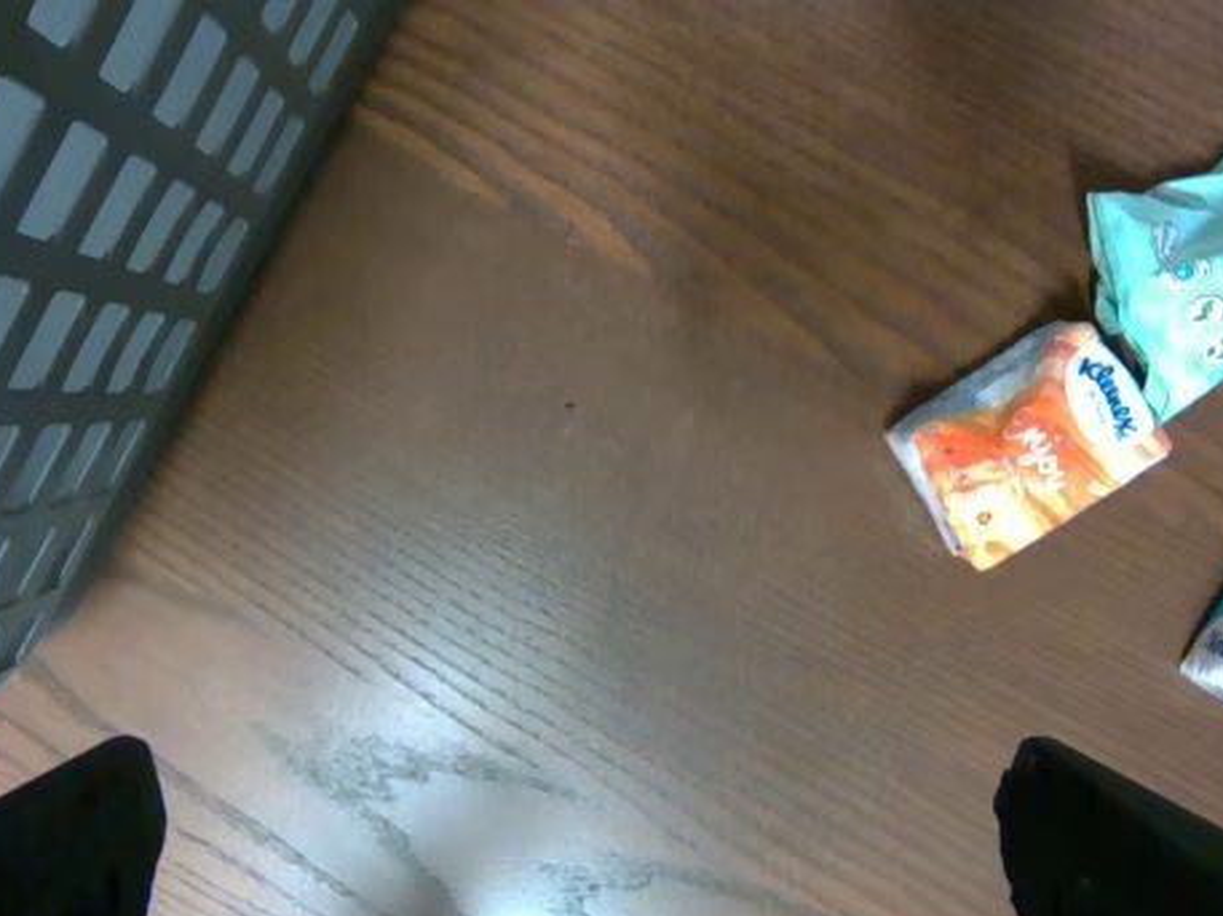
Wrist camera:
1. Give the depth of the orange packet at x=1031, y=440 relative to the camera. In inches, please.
10.7 in from the camera.
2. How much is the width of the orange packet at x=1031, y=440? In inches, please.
Probably around 2.9 in.
